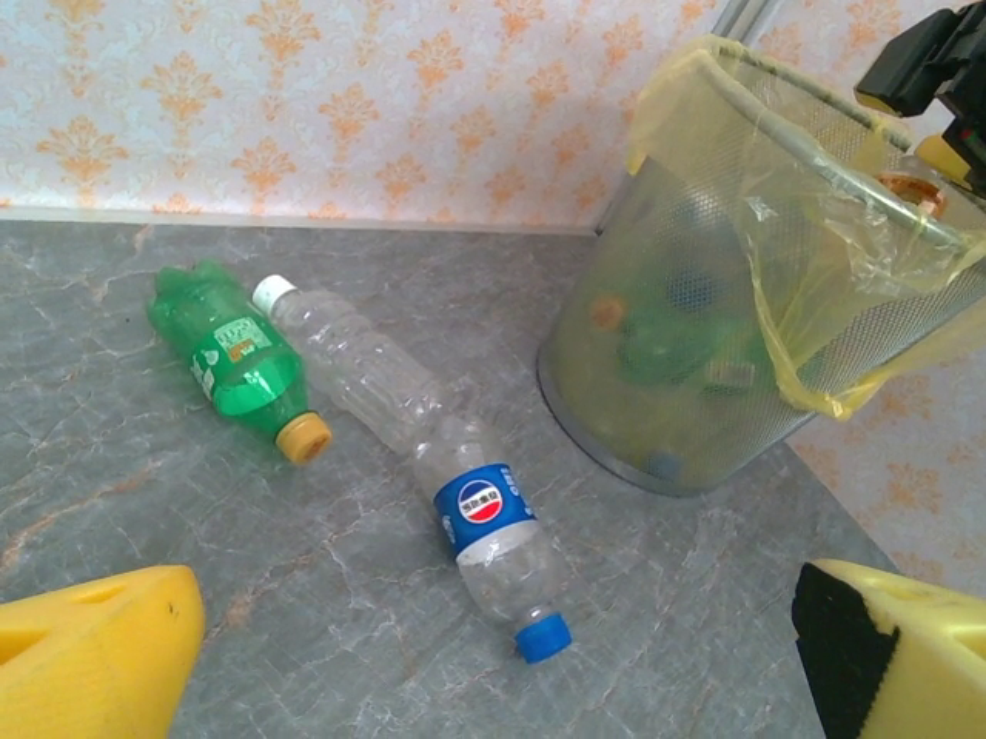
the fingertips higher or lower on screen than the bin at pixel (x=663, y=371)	Lower
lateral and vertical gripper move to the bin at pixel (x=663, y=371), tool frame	Right by 4.8 inches; down by 4.7 inches
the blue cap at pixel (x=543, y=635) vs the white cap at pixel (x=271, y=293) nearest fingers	The blue cap
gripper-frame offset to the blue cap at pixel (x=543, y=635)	Right by 1.1 inches; down by 8.3 inches; forward by 6.8 inches
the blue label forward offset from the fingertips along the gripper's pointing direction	8.5 inches
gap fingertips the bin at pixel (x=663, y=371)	14.5 inches
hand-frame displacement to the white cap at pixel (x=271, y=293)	Left by 6.4 inches; down by 2.7 inches; forward by 13.8 inches
